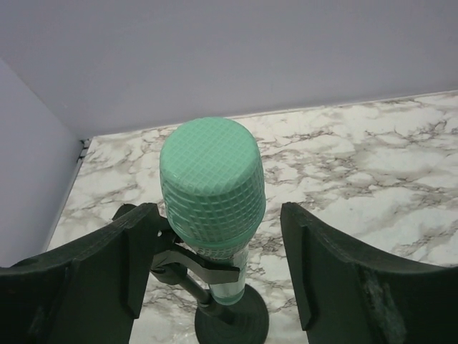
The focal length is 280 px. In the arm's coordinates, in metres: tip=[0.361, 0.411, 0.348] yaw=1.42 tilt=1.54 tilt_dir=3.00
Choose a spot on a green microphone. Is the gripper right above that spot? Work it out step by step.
Green microphone: at (210, 164)
Spot straight below the gripper: (219, 210)
Gap right in the image ~ 0.012 m (as if seen from straight overhead; perspective puts the point's pixel left of the landing spot)
Gap up in the image ~ -0.015 m (as if seen from straight overhead; perspective puts the point's pixel above the landing spot)
Image right, in the arm's axes = (cos(yaw), sin(yaw)) = (cos(1.42), sin(1.42)) = (0.150, 0.989)
Image up, in the arm's axes = (-sin(yaw), cos(yaw)) = (-0.989, 0.150)
Move = gap right * image right + gap up * image up = 0.012 * (0.150, 0.989) + (-0.015) * (-0.989, 0.150) = (0.017, 0.010) m
Goal = tip + move = (0.361, 0.411) + (0.017, 0.010) = (0.378, 0.421) m
Length of the move = sqrt(0.017**2 + 0.010**2) = 0.01972 m
Lined up (within 0.02 m)? 0.01972 < 0.02, so yes
